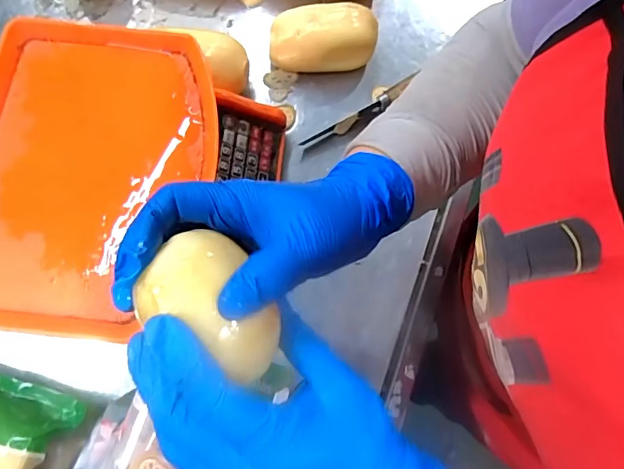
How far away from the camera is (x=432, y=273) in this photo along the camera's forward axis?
50.4 cm

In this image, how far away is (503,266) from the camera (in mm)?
263

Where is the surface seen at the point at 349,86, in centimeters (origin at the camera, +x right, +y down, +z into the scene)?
(4.6, -18.6, 57.6)

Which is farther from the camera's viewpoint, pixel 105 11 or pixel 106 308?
pixel 105 11

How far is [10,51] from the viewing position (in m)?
0.434

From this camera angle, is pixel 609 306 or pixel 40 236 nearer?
pixel 609 306

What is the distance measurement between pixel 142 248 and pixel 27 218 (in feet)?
0.809

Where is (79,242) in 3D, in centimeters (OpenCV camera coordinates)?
(-20.4, 0.5, 40.8)

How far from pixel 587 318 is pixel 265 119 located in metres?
0.372

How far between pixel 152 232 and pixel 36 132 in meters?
0.274

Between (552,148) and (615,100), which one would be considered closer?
(615,100)

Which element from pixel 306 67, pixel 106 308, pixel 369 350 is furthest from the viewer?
pixel 306 67

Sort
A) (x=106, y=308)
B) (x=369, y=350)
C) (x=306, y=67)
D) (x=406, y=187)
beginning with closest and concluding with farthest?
(x=406, y=187), (x=106, y=308), (x=369, y=350), (x=306, y=67)

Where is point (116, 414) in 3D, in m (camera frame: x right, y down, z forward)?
(-0.183, 0.165, 0.449)

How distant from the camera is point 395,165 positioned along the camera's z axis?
11.22 inches

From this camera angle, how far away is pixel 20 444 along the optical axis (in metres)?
0.426

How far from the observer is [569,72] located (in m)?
0.228

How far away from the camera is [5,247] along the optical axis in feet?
1.310

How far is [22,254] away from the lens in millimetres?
400

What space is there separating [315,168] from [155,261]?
0.339 m

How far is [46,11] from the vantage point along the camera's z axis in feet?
1.923

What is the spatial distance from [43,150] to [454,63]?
14.26 inches

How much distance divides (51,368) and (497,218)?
51.0cm
